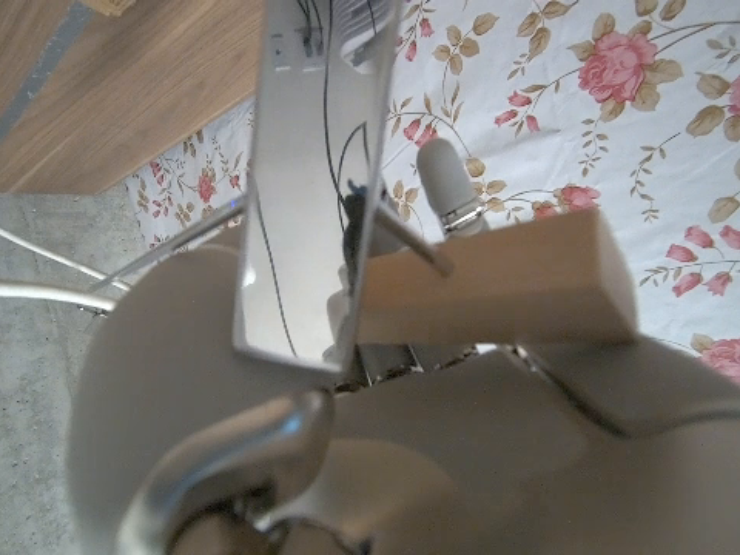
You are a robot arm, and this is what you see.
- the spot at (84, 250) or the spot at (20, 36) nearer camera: The spot at (20, 36).
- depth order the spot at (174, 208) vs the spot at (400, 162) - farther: The spot at (174, 208).
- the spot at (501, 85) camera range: 16.4 in.
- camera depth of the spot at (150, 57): 15.4 in.
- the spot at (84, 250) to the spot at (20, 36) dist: 21.7 in.
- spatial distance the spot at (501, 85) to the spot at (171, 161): 24.9 in.
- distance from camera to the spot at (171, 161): 27.0 in.
